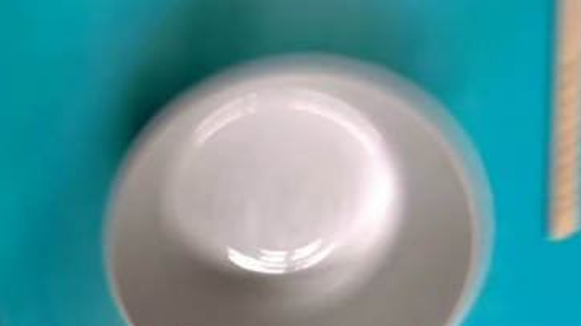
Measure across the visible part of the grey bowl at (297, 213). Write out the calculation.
True span ≈ 12.7 cm
Opposite edges: (107, 230), (486, 230)
Apparent span = 486 - 107 = 379 px
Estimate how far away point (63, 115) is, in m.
0.200
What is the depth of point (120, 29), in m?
0.191
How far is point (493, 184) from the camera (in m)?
0.212
